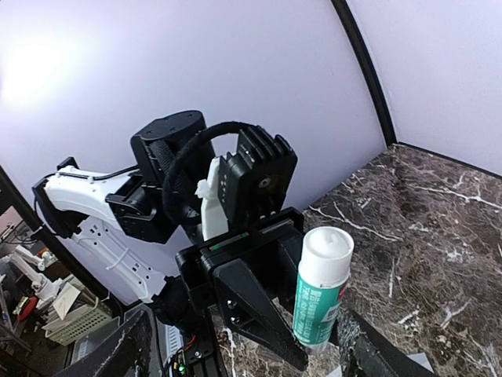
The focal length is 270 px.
Operator: How far is it, along the gripper's heading, from the fingertips to the green-and-white glue stick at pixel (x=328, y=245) in mm? Say it as you would aloud.
Robot: twenty-two millimetres
Operator: what in-plane offset gets the end effector aligned with the green-and-white glue stick in the wrist cam view
Measure in mm. Say it as you would aloud.
Robot: right by thirty-four millimetres and up by twenty-two millimetres
